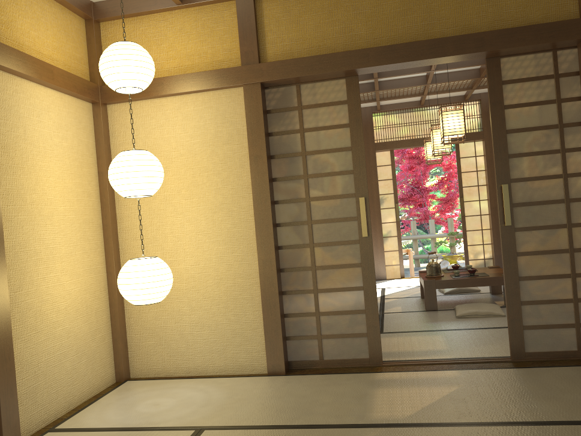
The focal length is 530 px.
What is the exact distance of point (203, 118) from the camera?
4.19 meters

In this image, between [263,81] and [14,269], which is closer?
[14,269]

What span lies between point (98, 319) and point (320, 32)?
109 inches

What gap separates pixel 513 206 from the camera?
153 inches

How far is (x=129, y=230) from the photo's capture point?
4315 mm

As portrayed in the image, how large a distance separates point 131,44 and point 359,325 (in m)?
2.59

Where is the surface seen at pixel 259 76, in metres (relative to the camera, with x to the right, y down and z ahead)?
(-0.23, -1.07, 4.03)

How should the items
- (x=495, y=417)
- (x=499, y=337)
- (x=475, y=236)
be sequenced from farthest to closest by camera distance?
(x=475, y=236), (x=499, y=337), (x=495, y=417)

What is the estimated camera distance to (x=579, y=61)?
3756 millimetres

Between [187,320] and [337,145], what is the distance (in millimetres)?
1819

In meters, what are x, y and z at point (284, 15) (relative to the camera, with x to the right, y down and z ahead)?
(-0.04, -1.54, 4.06)

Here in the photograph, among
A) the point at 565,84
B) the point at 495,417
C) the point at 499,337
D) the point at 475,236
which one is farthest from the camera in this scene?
the point at 475,236

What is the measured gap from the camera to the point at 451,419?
2.90 m

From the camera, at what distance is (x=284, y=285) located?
4.22 metres

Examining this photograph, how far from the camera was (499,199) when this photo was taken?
12.8ft

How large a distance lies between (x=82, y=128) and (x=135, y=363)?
191 cm

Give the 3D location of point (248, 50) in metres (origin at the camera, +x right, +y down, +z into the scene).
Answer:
(-0.32, -1.27, 4.07)

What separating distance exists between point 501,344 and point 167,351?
2711 millimetres

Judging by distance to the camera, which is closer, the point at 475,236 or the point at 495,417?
the point at 495,417

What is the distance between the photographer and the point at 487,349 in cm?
422

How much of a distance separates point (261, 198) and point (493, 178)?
5955mm

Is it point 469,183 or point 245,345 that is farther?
point 469,183

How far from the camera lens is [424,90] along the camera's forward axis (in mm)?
8062
